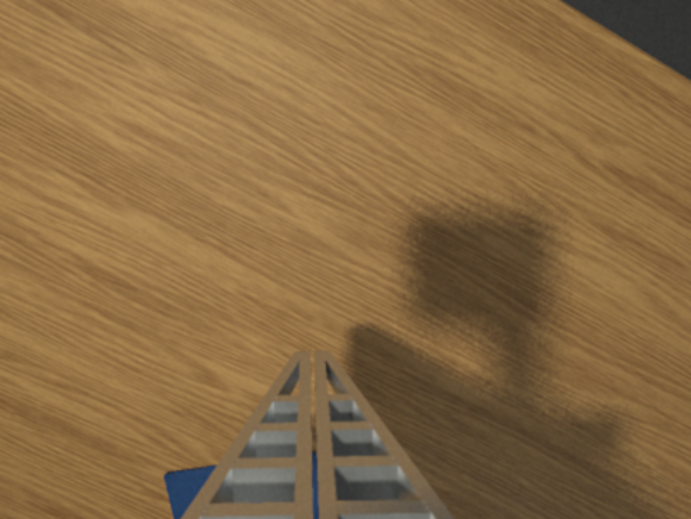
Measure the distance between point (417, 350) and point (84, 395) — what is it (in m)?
0.17

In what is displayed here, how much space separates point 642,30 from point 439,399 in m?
1.06

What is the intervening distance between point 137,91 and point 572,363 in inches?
9.86

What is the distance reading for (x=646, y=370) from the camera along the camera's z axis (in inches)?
10.77

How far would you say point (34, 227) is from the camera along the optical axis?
231 mm

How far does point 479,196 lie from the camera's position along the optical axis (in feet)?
0.81

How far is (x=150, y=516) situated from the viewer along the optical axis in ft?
0.89

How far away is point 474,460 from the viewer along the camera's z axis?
27.8 centimetres

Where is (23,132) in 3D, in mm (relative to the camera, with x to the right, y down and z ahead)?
(-148, -58, 221)

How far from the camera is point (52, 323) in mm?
242

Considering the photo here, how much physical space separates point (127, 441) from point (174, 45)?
199mm

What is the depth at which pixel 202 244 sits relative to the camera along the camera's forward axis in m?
0.24

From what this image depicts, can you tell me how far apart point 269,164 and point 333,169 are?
3.0 centimetres

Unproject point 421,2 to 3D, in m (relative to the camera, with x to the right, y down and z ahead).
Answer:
(0.033, -0.113, 0.224)

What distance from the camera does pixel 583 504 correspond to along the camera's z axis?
0.29 metres

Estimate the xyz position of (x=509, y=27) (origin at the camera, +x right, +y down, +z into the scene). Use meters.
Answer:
(0.072, -0.103, 0.229)

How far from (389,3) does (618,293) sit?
17.8 centimetres

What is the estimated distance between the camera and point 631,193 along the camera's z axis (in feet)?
0.82
